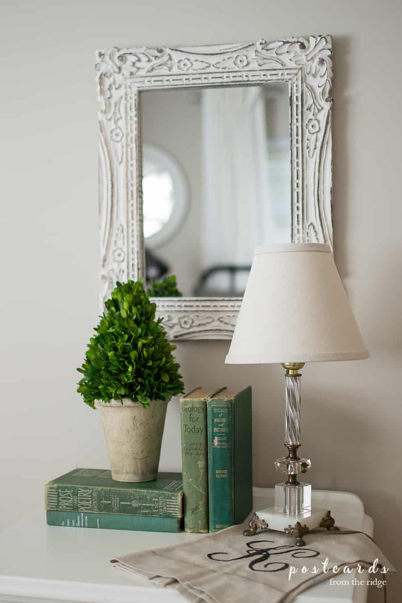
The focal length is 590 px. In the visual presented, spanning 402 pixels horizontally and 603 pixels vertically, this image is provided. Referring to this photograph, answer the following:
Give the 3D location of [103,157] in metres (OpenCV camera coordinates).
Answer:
(-0.24, -0.36, 1.49)

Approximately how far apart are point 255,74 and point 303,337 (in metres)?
0.71

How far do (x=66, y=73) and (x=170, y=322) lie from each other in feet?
2.29

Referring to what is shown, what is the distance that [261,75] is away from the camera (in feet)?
4.62

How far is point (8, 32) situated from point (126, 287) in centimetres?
80

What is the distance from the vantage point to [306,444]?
1.44 meters

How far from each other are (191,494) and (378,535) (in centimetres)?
52

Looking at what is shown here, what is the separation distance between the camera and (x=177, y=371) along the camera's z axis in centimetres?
148

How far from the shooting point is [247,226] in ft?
4.71

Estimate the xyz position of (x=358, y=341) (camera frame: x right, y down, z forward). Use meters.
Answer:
(0.29, 0.07, 1.09)

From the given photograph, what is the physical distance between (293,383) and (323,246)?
0.27 metres

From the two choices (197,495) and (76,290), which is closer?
(197,495)

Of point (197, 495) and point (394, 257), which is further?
point (394, 257)

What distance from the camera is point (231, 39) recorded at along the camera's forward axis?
1446 mm

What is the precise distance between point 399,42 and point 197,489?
110 centimetres

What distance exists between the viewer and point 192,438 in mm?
1172

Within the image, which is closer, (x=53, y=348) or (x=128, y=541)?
(x=128, y=541)

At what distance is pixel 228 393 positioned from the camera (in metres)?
1.26

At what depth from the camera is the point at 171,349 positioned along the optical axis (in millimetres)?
1338

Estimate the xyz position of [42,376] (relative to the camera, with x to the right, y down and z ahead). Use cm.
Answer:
(-42, 20, 156)

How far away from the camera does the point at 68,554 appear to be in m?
1.08
